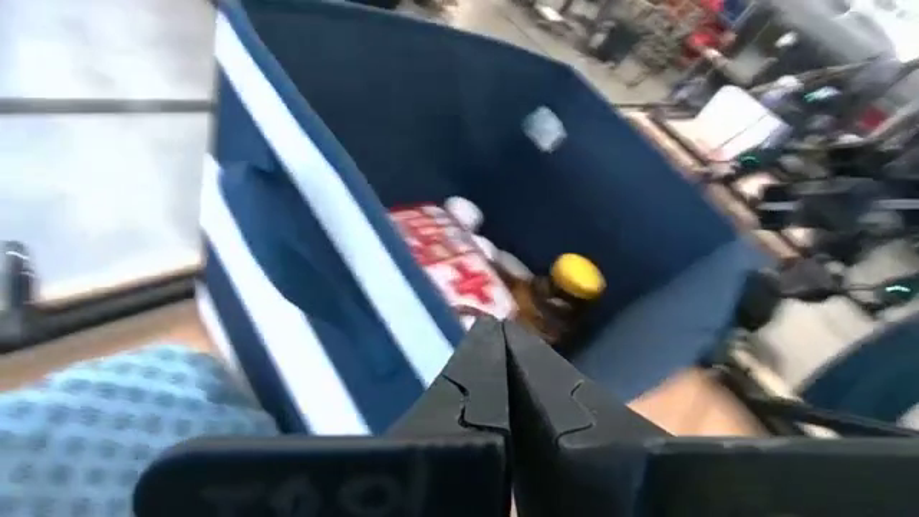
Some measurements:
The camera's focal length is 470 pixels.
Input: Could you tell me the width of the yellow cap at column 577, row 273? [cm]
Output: 5.8 cm
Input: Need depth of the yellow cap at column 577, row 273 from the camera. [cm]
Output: 46.7 cm
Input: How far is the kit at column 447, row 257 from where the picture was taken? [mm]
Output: 463 mm
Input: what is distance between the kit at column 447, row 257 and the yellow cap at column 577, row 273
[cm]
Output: 13.2 cm
